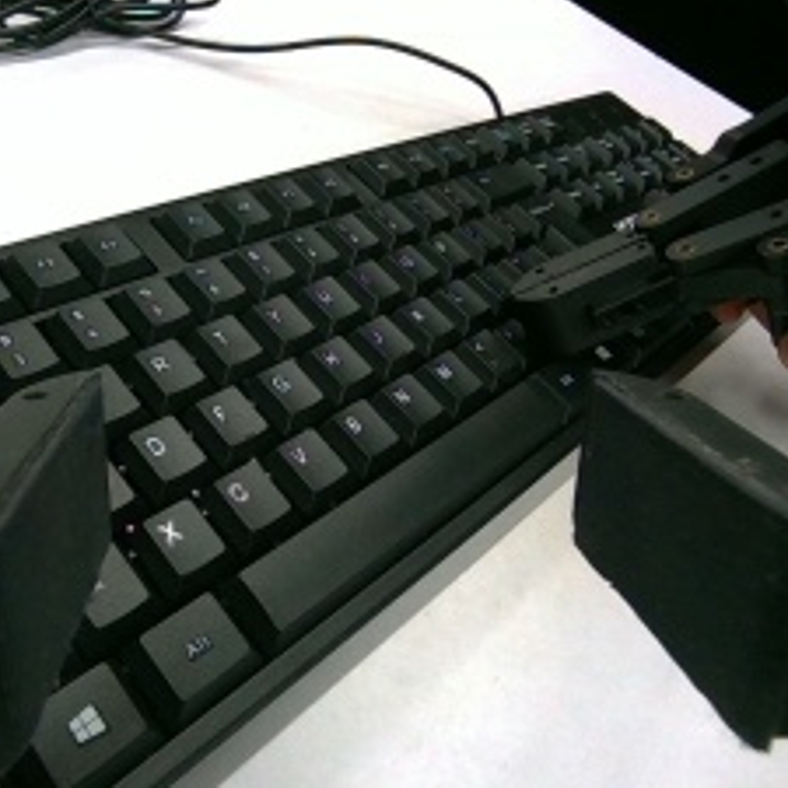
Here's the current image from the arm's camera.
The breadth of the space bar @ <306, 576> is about 0.7in.
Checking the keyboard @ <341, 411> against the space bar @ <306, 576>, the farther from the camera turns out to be the keyboard.
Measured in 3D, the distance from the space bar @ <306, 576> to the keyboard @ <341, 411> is 1.8in.
